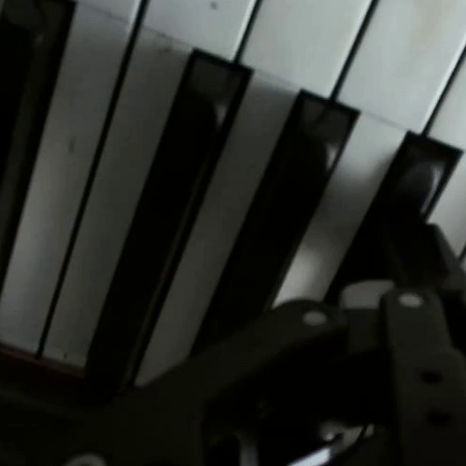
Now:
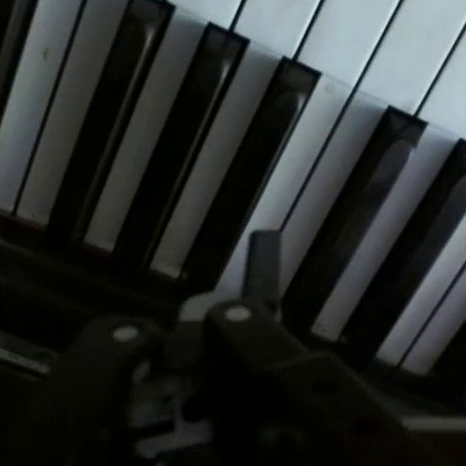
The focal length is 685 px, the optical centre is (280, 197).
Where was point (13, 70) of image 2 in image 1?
[28, 169]
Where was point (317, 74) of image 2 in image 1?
[456, 152]
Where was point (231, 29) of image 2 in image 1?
[333, 97]
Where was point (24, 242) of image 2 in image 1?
[51, 396]
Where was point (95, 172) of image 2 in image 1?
[148, 302]
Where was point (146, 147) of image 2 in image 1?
[214, 260]
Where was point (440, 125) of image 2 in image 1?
out of view
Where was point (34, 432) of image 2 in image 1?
on the gripper
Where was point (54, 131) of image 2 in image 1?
[88, 245]
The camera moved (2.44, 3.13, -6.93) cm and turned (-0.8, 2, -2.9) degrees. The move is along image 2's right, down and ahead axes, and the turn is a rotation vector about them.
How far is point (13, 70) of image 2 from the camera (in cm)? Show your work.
In image 1: (28, 169)
Lens distortion: small
With the camera's turn undone = (28, 169) rotated by (0.8, -2, 2.9) degrees = (2, 145)
Parallax in y = 145 − 70 = 75 px
Pixels from centre = 145 − 197 = -52 px
Depth = (focal length × move down − pixels from centre × move ahead) ÷ parallax = (685 × 3.13 − (-52) × (-6.93)) ÷ 75 = (2144.05 − 360.36) ÷ 75 = 1783.69 ÷ 75 = 23.8 cm
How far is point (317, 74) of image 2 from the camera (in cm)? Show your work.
In image 1: (456, 152)
Lens distortion: small
With the camera's turn undone = (456, 152) rotated by (0.8, -2, 2.9) degrees = (433, 151)
Parallax in x = 433 − 317 = 116 px
Pixels from centre = 433 − 280 = 153 px
Depth = (focal length × move right − pixels from centre × move ahead) ÷ parallax = (685 × 2.44 − 153 × (-6.93)) ÷ 116 = (1671.4 − (-1060.29)) ÷ 116 = 2731.69 ÷ 116 = 23.5 cm
